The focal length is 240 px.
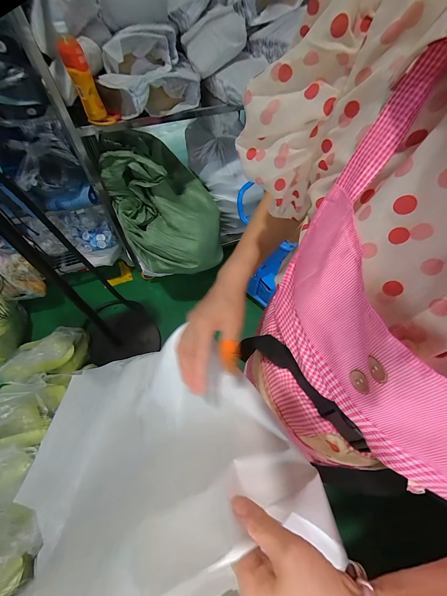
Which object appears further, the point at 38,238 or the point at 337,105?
the point at 38,238

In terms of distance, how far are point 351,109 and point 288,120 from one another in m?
0.05

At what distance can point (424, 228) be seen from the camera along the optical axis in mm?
140

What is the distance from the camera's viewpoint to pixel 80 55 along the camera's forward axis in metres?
0.75

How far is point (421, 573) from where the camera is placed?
0.19 metres

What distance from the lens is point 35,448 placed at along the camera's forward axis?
0.86 m

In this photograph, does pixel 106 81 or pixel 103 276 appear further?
pixel 103 276

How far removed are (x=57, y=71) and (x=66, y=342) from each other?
98.9cm

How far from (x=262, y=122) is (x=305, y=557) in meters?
0.35

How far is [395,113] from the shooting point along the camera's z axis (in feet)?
0.48

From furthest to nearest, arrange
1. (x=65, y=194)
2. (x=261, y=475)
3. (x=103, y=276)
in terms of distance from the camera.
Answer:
(x=103, y=276) → (x=65, y=194) → (x=261, y=475)

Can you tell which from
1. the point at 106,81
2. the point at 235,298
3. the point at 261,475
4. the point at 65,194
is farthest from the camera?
the point at 65,194

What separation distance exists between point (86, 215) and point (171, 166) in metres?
0.50

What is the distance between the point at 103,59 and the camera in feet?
2.54

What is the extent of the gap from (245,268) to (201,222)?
767mm

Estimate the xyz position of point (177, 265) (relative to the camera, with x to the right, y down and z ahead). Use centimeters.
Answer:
(-21.0, -14.8, 108.0)

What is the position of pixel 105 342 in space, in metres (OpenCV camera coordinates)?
(-0.633, 0.240, 1.270)

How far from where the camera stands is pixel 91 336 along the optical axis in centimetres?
129.8

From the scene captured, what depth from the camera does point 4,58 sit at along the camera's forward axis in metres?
0.71

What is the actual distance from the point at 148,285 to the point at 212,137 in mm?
922

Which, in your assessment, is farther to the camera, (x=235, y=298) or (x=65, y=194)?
(x=65, y=194)

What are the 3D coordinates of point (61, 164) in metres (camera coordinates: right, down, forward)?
(-0.728, -0.598, 1.065)

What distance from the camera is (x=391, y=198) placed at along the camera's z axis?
0.467 feet
